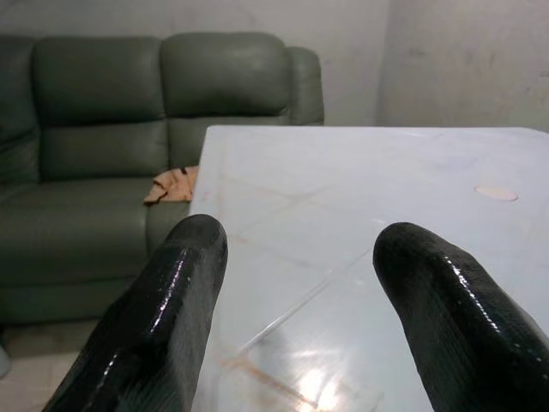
Taking the spot at pixel (315,184) as the reference, how far behind it is the spot at pixel (120,225) in depth? Report lengths in inches. Leave out the unit.
18.3
The spot at pixel (276,389) — depth? Report lengths in inches. Leave out the unit.
7.9
What is the distance between the camera and the spot at pixel (396,271)? Report lengths in inches. Leave out the unit.
3.5
Report the depth value at the spot at pixel (295,172). Report lengths in inches. Leave out the unit.
20.4
How far away from the viewer does the spot at pixel (184,227) sit? Report lengths in inches. Leave out the unit.
3.6
What distance is the spot at pixel (250,205) from the camera at? Report lengths in inches. Leave out the unit.
16.3
